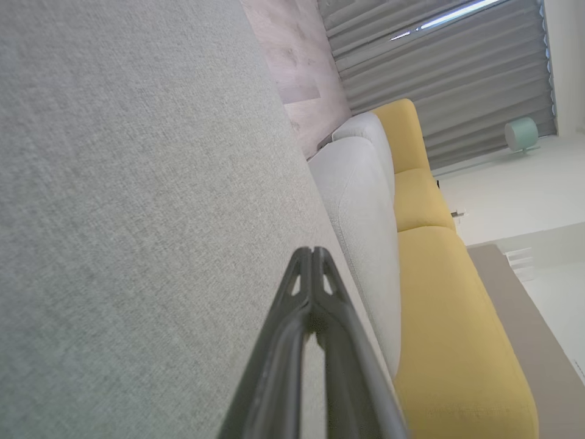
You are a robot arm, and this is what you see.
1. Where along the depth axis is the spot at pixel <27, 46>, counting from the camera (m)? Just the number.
0.12
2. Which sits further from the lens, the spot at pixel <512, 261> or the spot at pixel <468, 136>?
spot at pixel <468, 136>
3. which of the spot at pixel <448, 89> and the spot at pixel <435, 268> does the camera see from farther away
spot at pixel <448, 89>
